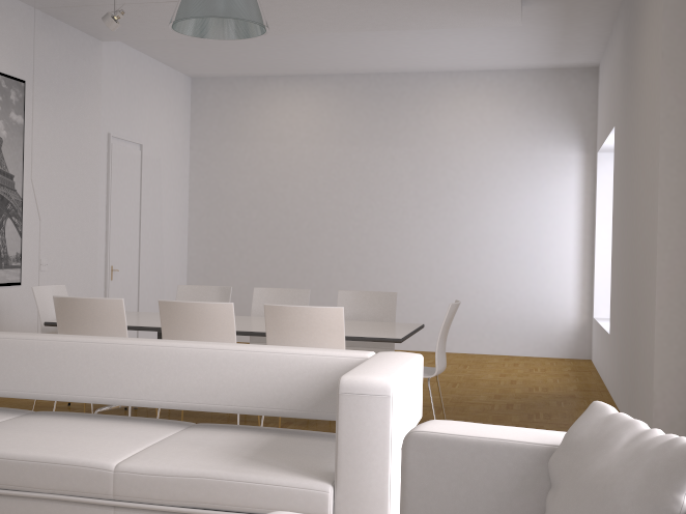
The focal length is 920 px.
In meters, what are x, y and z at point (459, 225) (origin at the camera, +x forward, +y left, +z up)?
(11.50, -1.44, 0.39)

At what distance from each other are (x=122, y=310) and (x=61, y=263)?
3.32 metres

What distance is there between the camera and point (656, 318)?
553 centimetres

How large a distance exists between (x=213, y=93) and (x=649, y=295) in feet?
25.1

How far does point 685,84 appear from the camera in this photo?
18.0ft

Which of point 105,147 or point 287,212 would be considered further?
point 287,212

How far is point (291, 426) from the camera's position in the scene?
254 inches

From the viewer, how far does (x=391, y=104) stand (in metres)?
11.7

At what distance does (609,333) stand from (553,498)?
23.1 feet

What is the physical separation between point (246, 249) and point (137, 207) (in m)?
1.93

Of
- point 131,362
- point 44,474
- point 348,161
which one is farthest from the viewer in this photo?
point 348,161

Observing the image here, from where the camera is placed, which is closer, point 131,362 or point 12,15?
point 131,362

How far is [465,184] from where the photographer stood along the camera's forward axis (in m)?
11.5

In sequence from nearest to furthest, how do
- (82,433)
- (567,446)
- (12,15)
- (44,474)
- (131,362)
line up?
1. (567,446)
2. (44,474)
3. (82,433)
4. (131,362)
5. (12,15)

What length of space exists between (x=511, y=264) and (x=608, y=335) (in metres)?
2.72

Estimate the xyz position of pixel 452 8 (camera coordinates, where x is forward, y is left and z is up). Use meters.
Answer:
(7.88, -0.93, 2.11)

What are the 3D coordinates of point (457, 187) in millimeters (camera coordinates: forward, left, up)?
(11498, -1416, 869)

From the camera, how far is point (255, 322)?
6458 millimetres

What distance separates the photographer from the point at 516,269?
11.4 m

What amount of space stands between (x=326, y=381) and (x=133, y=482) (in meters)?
0.86

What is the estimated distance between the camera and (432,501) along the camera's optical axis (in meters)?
2.14

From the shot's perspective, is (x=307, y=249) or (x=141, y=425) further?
(x=307, y=249)

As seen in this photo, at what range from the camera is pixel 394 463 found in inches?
114
